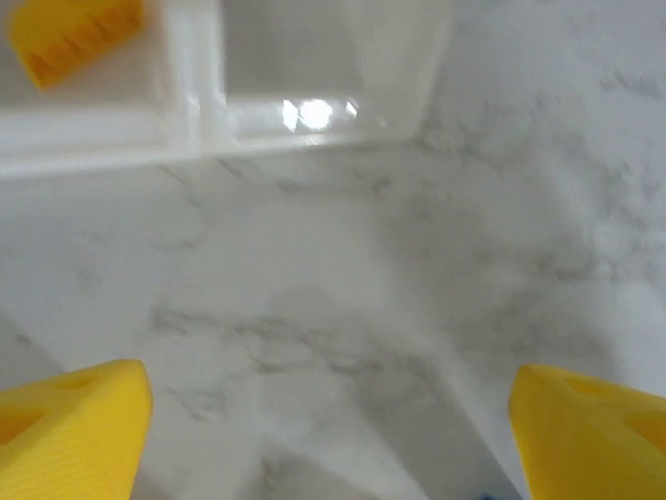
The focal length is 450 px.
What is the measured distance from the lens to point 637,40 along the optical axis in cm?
37.9

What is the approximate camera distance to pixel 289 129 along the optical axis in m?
0.220

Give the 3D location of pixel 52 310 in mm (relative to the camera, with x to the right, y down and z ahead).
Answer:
(-130, 28, 205)

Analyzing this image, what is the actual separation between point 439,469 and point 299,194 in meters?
0.178

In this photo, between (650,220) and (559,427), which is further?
(650,220)

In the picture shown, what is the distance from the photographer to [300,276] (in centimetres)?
24.8

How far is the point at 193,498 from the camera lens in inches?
8.45

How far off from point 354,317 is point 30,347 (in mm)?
159

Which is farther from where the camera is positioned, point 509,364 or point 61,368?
point 509,364

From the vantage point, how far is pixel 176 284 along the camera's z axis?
225 mm

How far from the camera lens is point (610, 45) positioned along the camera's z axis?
366 mm

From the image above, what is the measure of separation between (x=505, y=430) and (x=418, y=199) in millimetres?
153

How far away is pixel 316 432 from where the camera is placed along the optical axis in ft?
0.785

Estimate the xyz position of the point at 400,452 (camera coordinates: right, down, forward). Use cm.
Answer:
(3.8, 11.4, 25.4)

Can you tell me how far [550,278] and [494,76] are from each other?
0.482 feet

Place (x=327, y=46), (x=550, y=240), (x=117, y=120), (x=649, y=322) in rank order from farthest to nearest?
(x=649, y=322) → (x=550, y=240) → (x=327, y=46) → (x=117, y=120)

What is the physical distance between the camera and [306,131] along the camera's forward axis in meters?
0.224
